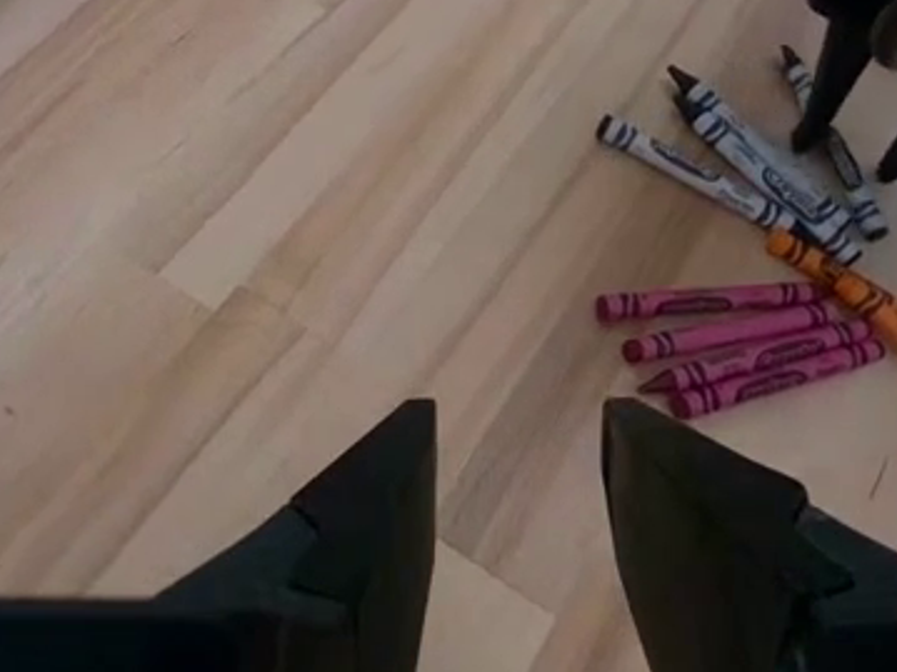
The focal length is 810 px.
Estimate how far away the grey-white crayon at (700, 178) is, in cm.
29.9
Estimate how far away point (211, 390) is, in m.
0.245
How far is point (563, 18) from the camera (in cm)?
33.1
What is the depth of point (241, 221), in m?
0.270
